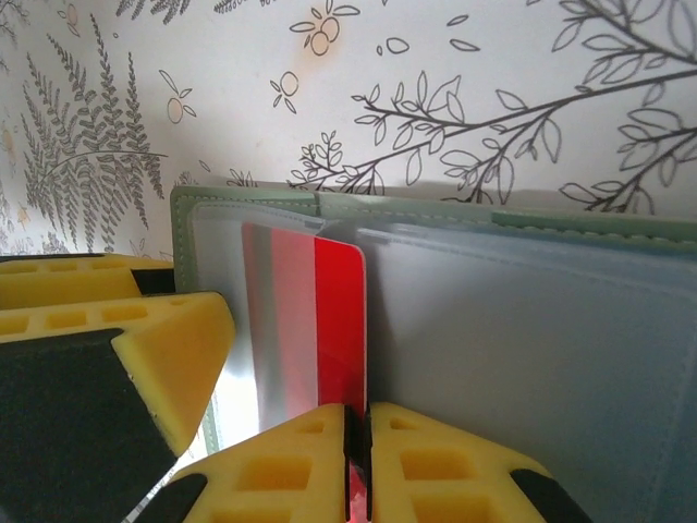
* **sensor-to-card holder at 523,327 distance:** 76 millimeters
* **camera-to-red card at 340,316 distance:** 96 millimeters
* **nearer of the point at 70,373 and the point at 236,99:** the point at 70,373
